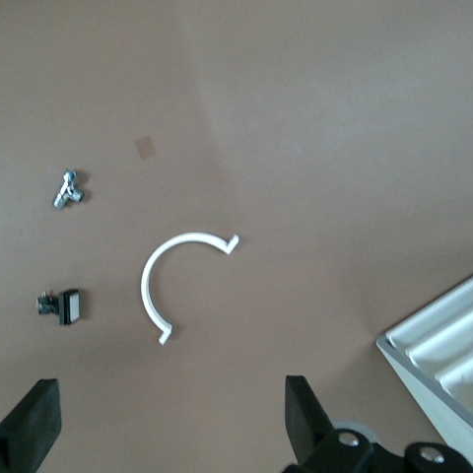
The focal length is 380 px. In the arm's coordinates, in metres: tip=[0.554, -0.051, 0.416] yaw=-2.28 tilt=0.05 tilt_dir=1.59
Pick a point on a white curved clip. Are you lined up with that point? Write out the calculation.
White curved clip: pixel (196, 236)
Spot straight below the gripper: (202, 247)
Gap right in the image ~ -0.008 m
Gap up in the image ~ 0.017 m
Image right, in the arm's axes = (cos(yaw), sin(yaw)) = (cos(-2.28), sin(-2.28)) = (-0.651, -0.759)
Image up, in the arm's axes = (-sin(yaw), cos(yaw)) = (0.759, -0.651)
Move = gap right * image right + gap up * image up = -0.008 * (-0.651, -0.759) + 0.017 * (0.759, -0.651) = (0.018, -0.005) m
New position = tip + move = (0.554, -0.051) + (0.018, -0.005) = (0.572, -0.056) m
Distance to move = sqrt(0.018**2 + (-0.005)**2) = 0.019 m
Lined up (within 0.02 m)? 0.019 < 0.02, so yes
